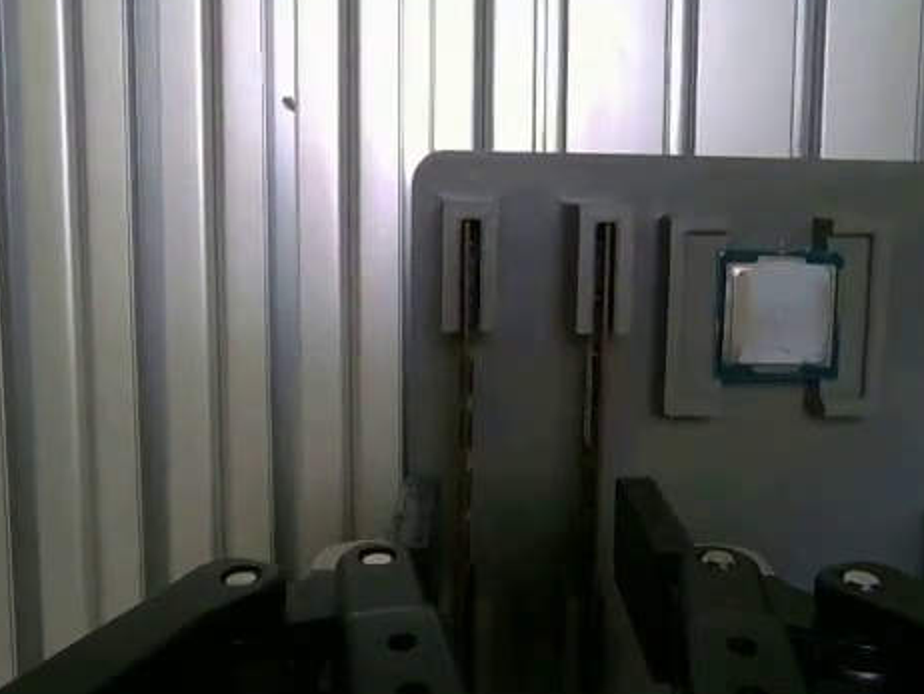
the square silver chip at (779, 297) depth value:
22.3 cm
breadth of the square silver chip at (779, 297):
3.2 cm
